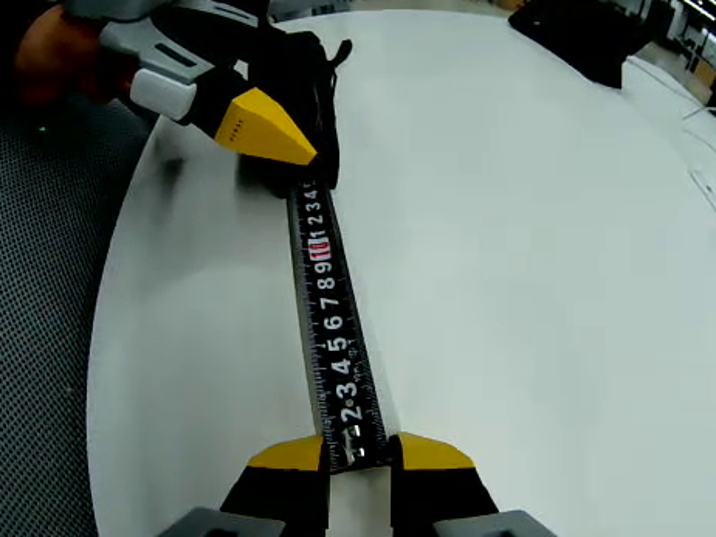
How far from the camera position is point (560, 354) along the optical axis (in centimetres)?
13.8

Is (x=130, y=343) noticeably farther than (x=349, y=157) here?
No

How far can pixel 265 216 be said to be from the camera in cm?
18.8

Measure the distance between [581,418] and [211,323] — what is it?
0.192 metres

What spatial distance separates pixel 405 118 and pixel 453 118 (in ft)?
0.126

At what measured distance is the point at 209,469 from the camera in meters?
0.118

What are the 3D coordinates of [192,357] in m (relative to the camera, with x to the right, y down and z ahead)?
(-0.083, 0.044, 0.146)

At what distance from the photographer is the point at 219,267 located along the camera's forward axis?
0.563ft

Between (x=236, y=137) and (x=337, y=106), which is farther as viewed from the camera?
(x=337, y=106)

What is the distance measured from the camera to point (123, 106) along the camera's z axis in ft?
0.817

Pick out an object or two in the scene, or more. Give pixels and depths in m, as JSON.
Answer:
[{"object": "table", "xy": [560, 267], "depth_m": 0.162}]

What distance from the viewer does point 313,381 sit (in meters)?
0.119

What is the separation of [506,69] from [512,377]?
31.9cm

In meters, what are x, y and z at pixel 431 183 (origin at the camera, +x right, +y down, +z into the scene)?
(0.045, -0.052, 0.194)

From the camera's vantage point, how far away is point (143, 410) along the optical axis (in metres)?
0.131

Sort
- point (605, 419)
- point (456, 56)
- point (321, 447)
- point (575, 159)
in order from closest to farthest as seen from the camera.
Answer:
point (321, 447) → point (605, 419) → point (575, 159) → point (456, 56)

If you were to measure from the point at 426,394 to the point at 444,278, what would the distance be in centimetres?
5.9

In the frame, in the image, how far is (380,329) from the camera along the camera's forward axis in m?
0.150
